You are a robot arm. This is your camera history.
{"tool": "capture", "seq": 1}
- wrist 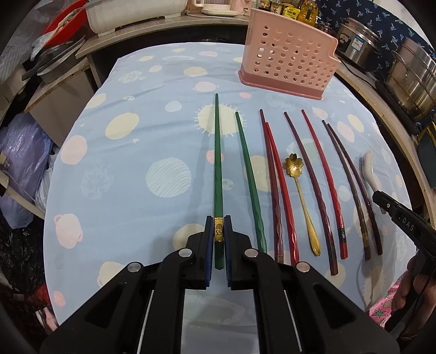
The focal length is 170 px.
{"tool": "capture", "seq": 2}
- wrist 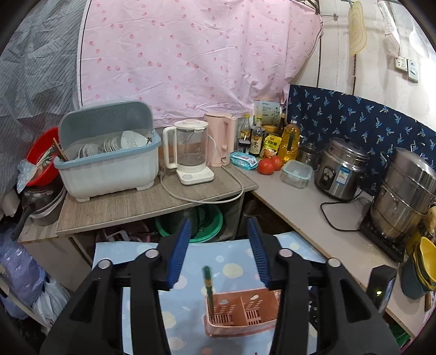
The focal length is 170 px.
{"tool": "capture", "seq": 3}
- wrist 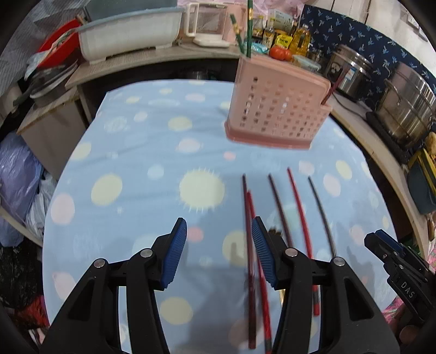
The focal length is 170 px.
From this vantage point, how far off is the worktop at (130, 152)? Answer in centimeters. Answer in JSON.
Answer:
{"value_cm": 24.8}
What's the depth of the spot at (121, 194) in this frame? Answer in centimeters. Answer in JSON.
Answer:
{"value_cm": 20.3}
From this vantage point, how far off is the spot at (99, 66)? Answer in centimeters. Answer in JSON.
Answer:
{"value_cm": 36.7}
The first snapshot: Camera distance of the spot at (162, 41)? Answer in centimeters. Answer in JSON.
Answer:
{"value_cm": 46.0}
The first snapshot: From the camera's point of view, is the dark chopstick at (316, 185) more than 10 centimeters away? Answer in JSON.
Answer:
{"value": true}
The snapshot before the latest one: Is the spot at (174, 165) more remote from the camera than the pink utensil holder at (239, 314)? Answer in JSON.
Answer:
{"value": true}
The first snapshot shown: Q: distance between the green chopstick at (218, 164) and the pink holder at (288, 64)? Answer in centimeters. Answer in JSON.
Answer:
{"value_cm": 22.9}
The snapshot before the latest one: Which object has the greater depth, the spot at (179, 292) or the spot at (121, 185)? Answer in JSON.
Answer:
{"value": "spot at (121, 185)"}
